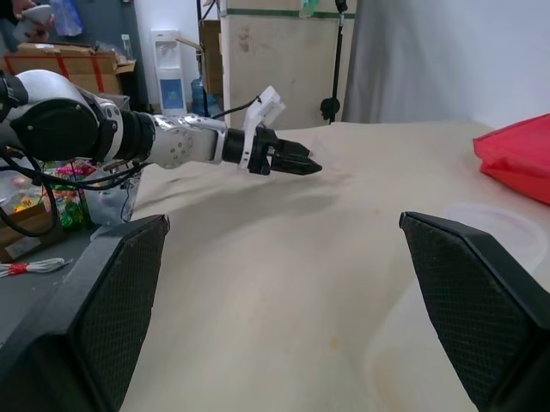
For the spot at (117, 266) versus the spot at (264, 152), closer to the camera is the spot at (117, 266).
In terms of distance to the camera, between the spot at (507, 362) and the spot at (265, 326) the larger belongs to the spot at (265, 326).
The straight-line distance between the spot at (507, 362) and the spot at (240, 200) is 409 mm.
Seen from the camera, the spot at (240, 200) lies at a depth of 460 mm.
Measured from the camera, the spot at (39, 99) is 283 mm away.
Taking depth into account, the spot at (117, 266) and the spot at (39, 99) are 287 mm apart.
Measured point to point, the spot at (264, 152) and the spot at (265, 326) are 254 mm apart.
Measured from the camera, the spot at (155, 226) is 89 mm away.
